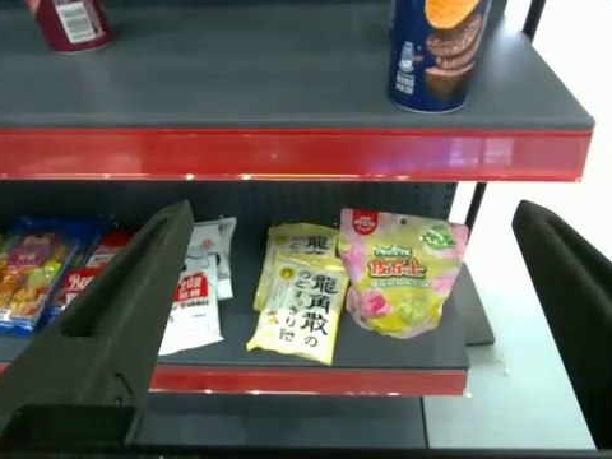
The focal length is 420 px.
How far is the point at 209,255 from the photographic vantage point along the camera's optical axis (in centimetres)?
74.0

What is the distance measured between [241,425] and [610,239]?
1.40 meters

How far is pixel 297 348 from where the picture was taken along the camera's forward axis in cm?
63.4

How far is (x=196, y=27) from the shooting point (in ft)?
1.63

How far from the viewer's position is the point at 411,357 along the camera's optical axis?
2.089 ft

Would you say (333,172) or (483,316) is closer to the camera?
(333,172)

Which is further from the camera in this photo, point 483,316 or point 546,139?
point 483,316

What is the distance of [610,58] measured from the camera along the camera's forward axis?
2250 millimetres

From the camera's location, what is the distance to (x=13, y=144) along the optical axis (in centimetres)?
34.5

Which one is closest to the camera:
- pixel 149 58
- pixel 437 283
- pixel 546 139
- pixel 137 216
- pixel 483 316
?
pixel 546 139

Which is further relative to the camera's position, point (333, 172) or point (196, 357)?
point (196, 357)

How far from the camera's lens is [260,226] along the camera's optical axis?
836 mm

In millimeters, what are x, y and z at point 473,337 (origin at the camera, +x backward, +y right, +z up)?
(-1211, 493, -317)

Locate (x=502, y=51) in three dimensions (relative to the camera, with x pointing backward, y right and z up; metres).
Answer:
(-0.403, 0.193, 0.174)

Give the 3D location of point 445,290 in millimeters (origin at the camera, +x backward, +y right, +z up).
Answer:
(-600, 203, -88)

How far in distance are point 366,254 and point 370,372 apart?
184mm

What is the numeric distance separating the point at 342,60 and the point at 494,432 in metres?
1.04

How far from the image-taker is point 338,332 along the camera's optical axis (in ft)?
2.19

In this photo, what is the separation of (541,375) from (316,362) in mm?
847

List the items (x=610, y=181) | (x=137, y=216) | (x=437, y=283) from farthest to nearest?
1. (x=610, y=181)
2. (x=137, y=216)
3. (x=437, y=283)

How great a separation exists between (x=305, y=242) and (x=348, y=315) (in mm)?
162

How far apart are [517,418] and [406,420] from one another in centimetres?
34.0

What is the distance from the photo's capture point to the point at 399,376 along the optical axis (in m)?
0.63
